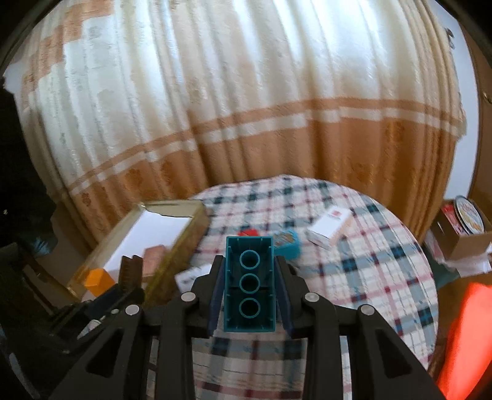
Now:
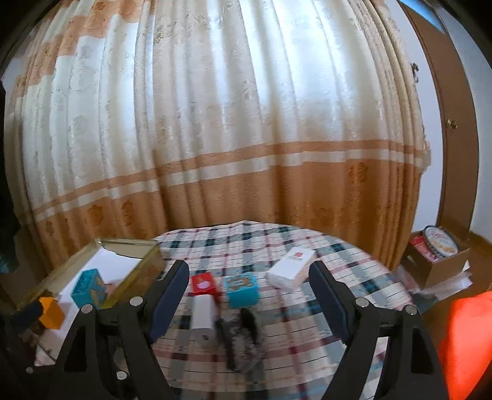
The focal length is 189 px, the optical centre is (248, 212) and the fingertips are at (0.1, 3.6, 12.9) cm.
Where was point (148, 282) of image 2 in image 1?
[196, 240]
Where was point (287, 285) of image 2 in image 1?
[326, 243]
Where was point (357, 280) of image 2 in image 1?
[386, 243]
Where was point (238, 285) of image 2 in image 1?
[281, 241]
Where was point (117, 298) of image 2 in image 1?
[168, 260]
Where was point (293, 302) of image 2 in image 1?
[329, 259]
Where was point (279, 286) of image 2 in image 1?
[318, 242]
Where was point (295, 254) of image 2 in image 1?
[333, 212]
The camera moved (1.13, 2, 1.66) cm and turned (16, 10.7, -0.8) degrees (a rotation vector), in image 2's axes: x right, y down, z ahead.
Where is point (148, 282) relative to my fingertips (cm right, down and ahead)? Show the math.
Same point in image 1: (196, 240)
Lens distortion: too large to triangulate
Estimated depth ≈ 26.3 cm
Right of the camera ≈ -16.3 cm
Down from the camera ≈ 11.4 cm
Offset = (right, down, depth) − fingertips = (-16.3, 11.4, 26.3) − (0.1, 3.6, 12.9) = (-16.4, 7.8, 13.4) cm
Would closing now pinch that exact spot? no
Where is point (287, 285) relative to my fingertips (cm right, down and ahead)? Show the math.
Same point in image 1: (326, 243)
Lens distortion: too large to triangulate
Estimated depth ≈ 23.4 cm
Right of the camera ≈ 5.3 cm
Down from the camera ≈ 9.8 cm
Offset = (right, down, depth) − fingertips = (5.3, 9.8, 23.4) − (0.1, 3.6, 12.9) = (5.2, 6.2, 10.5) cm
Would closing now pinch that exact spot? no
